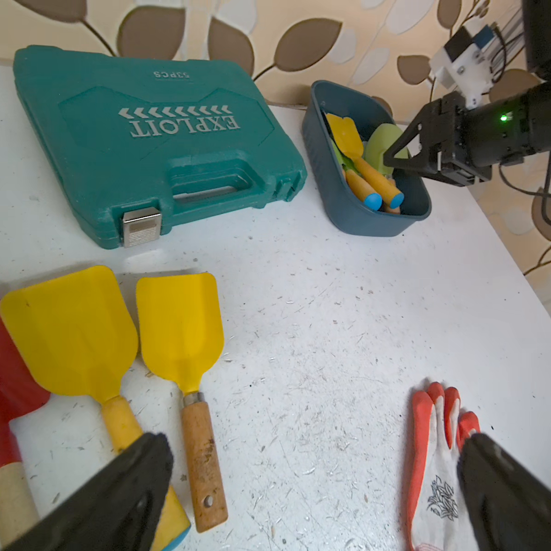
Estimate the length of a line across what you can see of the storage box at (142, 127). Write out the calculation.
True span ≈ 24.3 cm
Endpoints: (47, 155), (260, 94)
Apparent span = √((260 - 47)² + (155 - 94)²) = 222 px
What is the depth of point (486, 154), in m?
0.319
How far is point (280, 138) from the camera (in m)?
0.384
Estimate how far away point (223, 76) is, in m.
0.385
